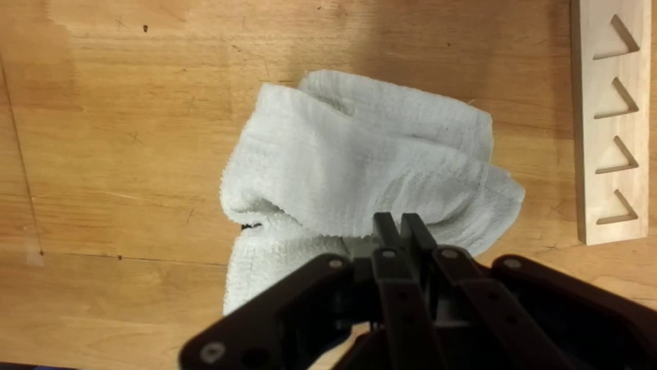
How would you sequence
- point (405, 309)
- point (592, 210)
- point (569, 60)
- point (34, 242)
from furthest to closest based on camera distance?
point (34, 242), point (592, 210), point (569, 60), point (405, 309)

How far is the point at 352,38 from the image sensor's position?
0.324 meters

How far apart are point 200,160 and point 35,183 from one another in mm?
174

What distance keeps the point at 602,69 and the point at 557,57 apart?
0.035 m

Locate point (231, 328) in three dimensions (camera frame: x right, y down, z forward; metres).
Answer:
(-0.023, 0.033, 0.087)

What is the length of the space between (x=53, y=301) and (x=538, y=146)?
0.526 meters

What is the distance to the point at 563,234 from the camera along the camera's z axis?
35.9 cm

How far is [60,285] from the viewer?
410mm

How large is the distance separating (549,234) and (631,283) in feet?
0.321

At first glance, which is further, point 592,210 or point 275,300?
point 592,210

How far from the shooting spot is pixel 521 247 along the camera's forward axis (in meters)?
0.364

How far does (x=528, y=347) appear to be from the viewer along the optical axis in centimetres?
7.5

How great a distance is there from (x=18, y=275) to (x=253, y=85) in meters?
0.337

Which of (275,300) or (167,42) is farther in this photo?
(167,42)

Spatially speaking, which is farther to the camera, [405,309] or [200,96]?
[200,96]

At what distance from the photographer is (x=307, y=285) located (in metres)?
0.104

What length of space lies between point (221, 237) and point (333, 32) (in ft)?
0.734

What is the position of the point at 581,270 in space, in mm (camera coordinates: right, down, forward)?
(245, 81, 367)

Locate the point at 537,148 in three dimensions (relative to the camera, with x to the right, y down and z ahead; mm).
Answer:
(186, -34, 339)

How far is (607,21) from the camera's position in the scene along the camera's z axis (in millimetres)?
299

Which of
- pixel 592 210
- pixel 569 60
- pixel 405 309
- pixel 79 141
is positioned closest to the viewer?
pixel 405 309

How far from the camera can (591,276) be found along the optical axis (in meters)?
0.368

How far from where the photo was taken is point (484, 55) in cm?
32.1
